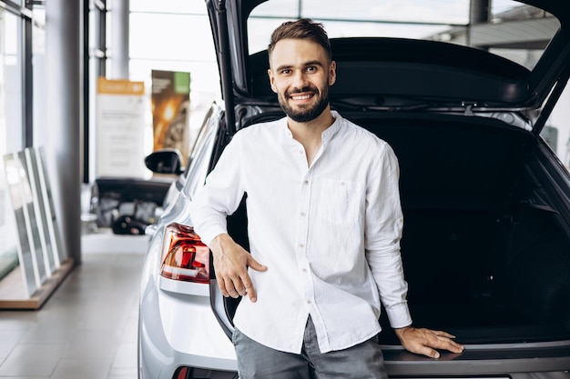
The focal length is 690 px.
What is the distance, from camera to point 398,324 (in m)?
1.84

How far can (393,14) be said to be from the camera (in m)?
2.21

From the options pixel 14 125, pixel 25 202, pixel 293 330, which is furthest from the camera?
pixel 14 125

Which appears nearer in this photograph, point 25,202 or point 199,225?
point 199,225

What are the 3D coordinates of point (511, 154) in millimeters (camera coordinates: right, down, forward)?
(859, -135, 2623)

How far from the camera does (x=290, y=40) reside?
172 centimetres

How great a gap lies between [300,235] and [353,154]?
0.82 feet

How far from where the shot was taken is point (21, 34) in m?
5.91

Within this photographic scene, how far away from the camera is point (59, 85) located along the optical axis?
18.4 feet

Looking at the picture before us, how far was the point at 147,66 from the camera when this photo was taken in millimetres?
11594

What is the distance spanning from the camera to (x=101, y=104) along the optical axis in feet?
24.2

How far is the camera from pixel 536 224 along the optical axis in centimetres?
254

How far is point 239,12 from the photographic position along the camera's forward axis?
199 cm

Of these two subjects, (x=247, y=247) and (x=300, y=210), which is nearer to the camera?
(x=300, y=210)

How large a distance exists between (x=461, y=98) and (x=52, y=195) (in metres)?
4.05

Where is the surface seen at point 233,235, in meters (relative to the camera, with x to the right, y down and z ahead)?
(-0.16, 0.15, 2.16)

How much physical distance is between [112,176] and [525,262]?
5621mm

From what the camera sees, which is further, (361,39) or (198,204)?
(361,39)

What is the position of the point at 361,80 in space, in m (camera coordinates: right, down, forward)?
(0.26, -0.37, 2.37)

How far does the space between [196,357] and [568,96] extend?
6125mm

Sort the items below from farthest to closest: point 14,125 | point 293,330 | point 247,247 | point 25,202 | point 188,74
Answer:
point 188,74 > point 14,125 > point 25,202 > point 247,247 > point 293,330

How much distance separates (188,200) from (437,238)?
1134 millimetres

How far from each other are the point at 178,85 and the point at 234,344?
23.3 feet
